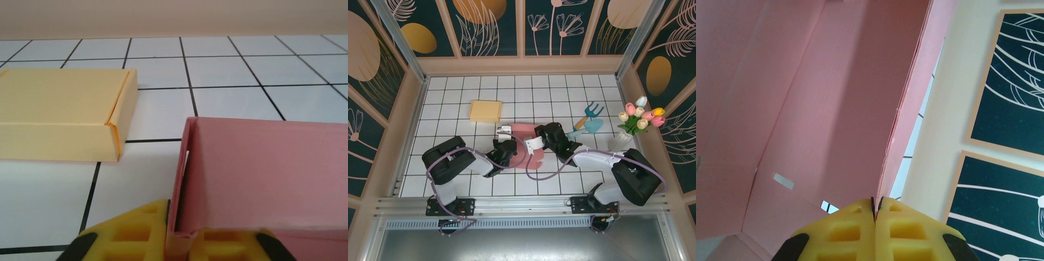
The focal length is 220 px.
From the viewpoint of this photo, pixel (58, 232) is 6.0 inches away.
The distance of the yellow box located at (60, 114) from pixel (116, 204) is about 3.6 inches.
The camera's distance to the yellow box located at (60, 114) comes out to 7.3 inches.
The depth of pixel (111, 206) is 6.6 inches.
The distance between the lens and pixel (338, 69) is 13.2 inches.
Relative to the camera, pixel (31, 71) sits at a depth of 9.6 inches.
